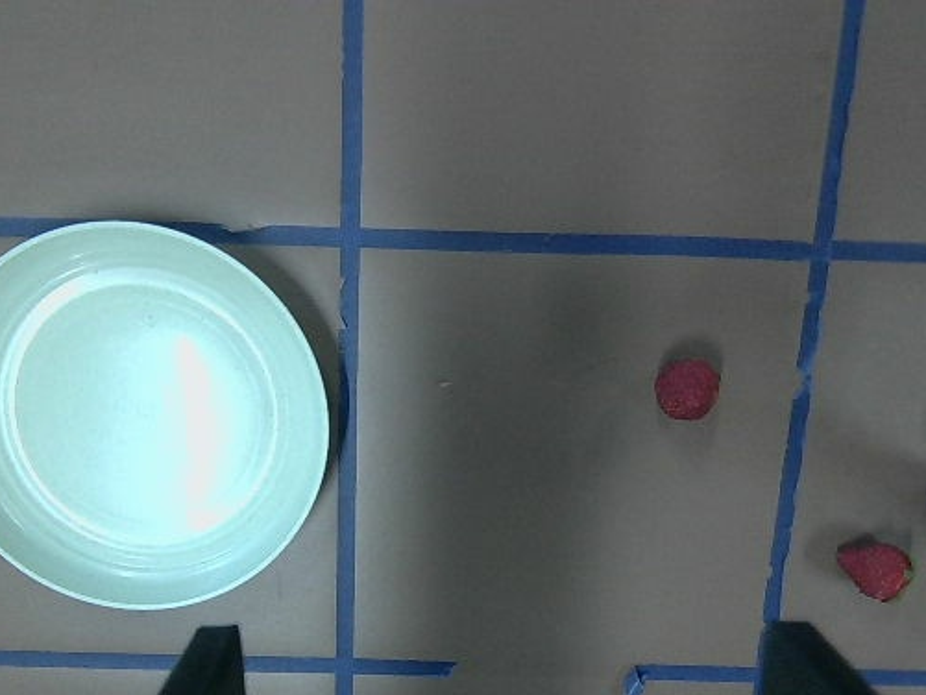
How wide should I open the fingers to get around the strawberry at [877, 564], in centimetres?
Roughly 3.6 cm.
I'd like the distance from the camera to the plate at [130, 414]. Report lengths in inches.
Roughly 17.5 in.
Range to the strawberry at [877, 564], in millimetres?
Roughly 453 mm.
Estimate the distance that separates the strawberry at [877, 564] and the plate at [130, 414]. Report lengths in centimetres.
Roughly 39.6 cm.
